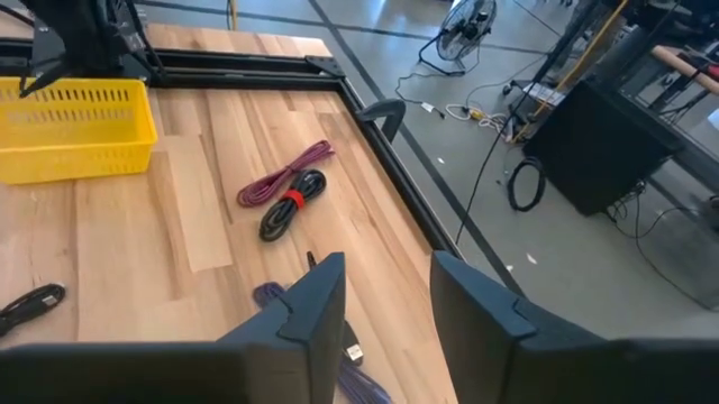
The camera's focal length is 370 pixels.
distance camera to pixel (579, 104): 2.1 m.
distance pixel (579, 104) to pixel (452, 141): 0.7 m.
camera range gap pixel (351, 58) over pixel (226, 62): 2.0 m.
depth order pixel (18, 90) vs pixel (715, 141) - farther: Pixel (715, 141).
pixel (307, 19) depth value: 2.8 m.
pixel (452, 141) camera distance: 2.3 m.
